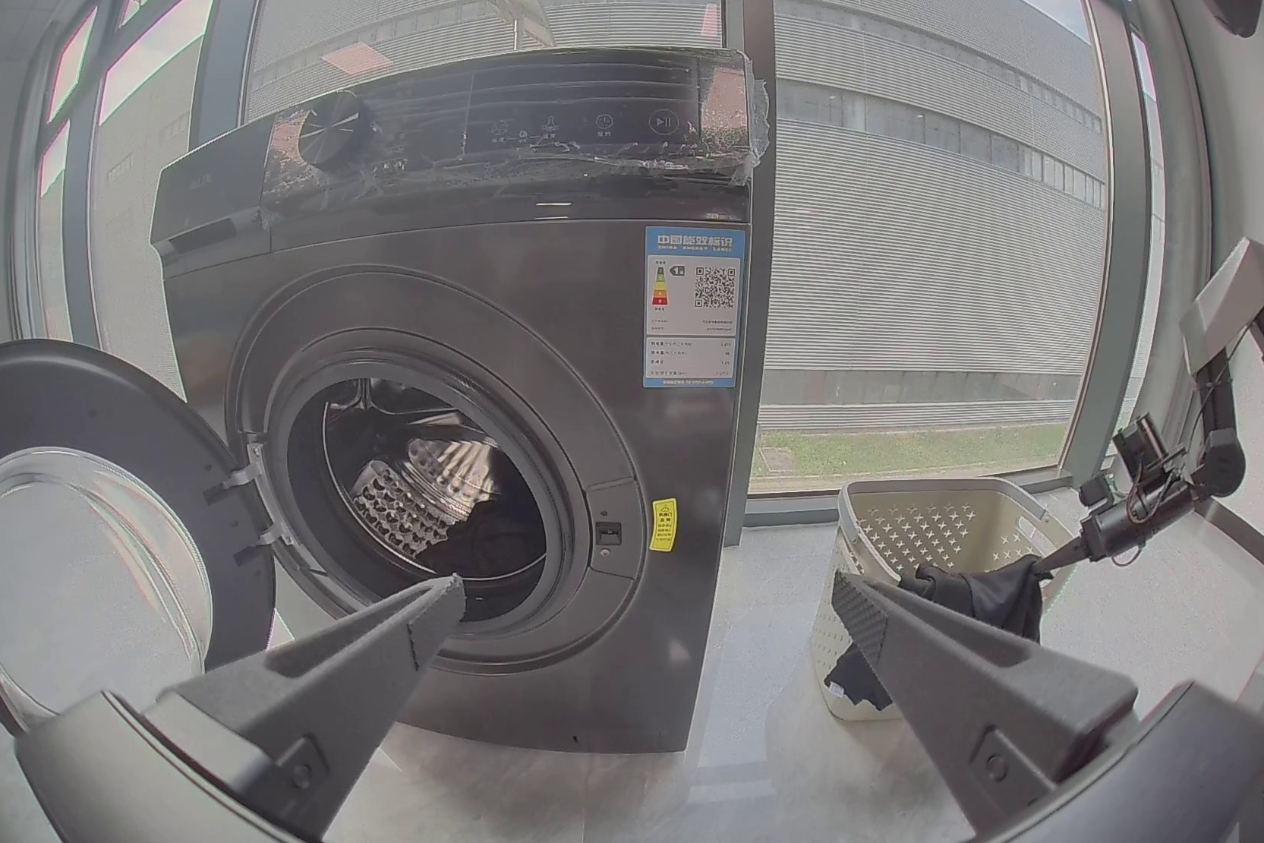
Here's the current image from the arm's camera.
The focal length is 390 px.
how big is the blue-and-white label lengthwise 10.9 cm.
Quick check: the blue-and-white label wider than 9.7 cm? No.
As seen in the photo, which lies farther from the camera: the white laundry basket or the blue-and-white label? The white laundry basket.
